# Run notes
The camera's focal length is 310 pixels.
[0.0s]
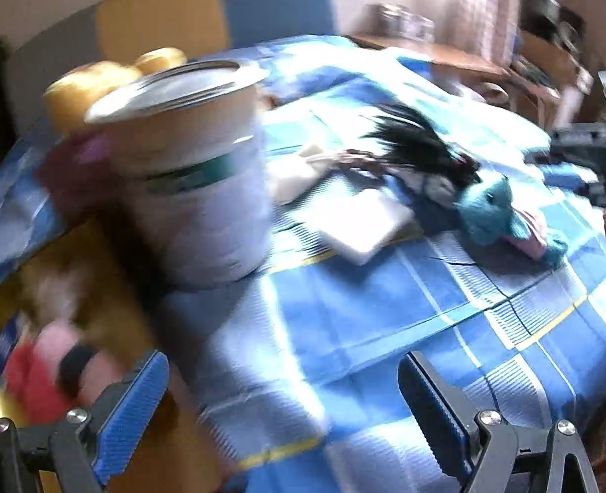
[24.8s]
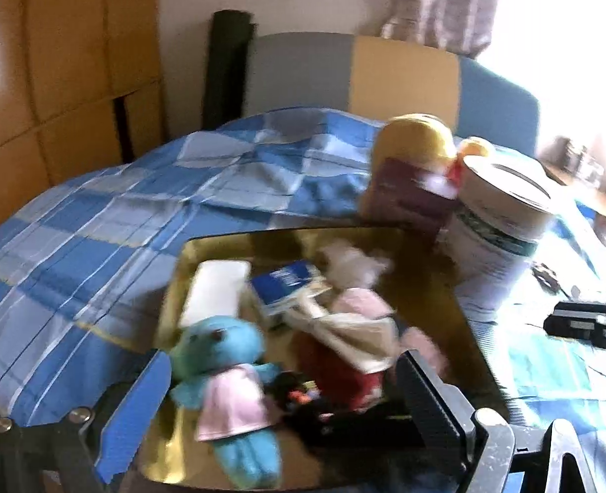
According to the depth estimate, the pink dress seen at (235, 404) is 20.1 cm from the camera.
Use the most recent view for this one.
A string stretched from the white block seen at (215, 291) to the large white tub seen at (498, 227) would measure 30.6 cm.
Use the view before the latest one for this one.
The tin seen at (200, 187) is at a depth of 18.7 cm.
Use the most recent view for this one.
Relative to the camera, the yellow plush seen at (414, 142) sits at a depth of 34.2 cm.
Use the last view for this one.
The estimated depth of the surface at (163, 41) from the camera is 109.3 cm.
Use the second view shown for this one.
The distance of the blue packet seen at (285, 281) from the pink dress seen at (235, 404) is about 14.3 cm.
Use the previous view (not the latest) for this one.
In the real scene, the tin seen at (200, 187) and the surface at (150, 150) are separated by 4.2 cm, point to point.
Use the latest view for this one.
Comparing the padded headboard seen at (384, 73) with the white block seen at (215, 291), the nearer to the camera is the white block.
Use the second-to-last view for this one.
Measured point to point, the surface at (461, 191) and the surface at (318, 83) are 39.3 cm apart.
